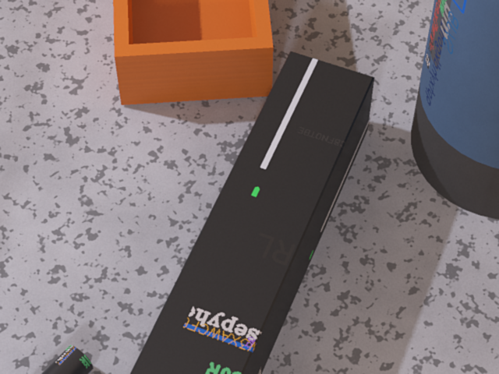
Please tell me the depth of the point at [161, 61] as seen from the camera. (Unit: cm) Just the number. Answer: 59.9
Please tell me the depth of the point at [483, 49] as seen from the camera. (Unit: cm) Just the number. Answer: 50.3
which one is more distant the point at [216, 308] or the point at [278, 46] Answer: point at [278, 46]
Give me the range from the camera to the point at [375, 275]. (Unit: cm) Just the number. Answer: 57.3
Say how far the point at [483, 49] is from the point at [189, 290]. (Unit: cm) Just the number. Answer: 15.3
